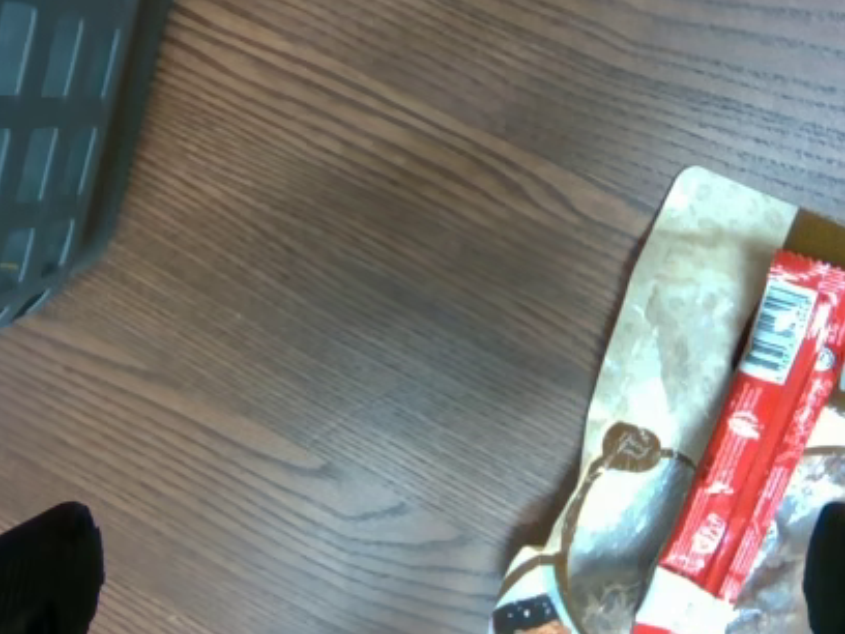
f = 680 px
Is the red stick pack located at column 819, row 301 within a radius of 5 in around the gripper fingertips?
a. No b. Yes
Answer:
a
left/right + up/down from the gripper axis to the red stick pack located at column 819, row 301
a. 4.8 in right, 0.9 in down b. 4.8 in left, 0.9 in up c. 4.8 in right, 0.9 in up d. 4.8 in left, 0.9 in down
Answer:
a
